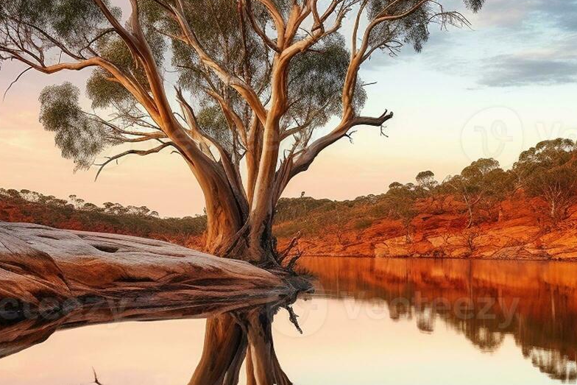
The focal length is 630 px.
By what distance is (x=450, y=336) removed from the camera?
883 centimetres

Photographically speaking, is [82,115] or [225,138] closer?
[82,115]

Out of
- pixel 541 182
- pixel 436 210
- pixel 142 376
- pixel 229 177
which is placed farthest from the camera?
pixel 436 210

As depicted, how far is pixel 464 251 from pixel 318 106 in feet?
90.9

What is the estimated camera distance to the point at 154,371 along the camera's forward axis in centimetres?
644

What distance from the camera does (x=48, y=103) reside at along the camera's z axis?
904 inches

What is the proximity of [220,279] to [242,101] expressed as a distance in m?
9.40

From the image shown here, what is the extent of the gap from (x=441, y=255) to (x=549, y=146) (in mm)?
24345

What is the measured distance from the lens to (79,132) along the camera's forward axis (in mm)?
23021

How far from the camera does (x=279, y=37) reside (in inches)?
704

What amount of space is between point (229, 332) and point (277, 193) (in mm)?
10369

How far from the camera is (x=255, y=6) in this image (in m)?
22.0

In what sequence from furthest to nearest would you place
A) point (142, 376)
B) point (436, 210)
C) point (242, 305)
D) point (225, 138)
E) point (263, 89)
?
point (436, 210) → point (225, 138) → point (263, 89) → point (242, 305) → point (142, 376)

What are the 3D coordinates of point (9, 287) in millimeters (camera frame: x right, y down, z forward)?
(-4365, 1482, 10462)

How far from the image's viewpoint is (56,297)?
448 inches

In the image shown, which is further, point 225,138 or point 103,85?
point 225,138

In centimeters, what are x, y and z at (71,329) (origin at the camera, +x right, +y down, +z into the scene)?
(-303, 191, 927)

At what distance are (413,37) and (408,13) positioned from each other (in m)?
2.25

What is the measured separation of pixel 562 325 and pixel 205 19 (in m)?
16.1

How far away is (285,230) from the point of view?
77955 mm

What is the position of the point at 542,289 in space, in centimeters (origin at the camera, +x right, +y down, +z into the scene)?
(704, 269, 1694)

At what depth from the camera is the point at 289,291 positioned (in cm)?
1642

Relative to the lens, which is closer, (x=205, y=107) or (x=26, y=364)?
(x=26, y=364)
